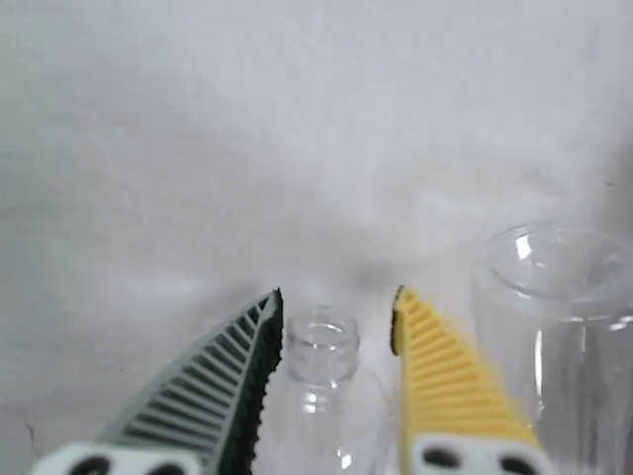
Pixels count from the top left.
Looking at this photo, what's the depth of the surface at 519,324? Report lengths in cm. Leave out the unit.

14.7

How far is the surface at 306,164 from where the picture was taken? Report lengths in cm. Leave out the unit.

12.5

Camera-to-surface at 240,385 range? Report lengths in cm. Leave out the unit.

9.5

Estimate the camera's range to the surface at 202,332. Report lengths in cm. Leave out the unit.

14.6

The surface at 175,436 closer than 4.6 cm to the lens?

No.

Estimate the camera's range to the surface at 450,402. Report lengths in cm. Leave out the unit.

9.1

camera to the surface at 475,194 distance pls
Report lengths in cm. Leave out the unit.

12.9

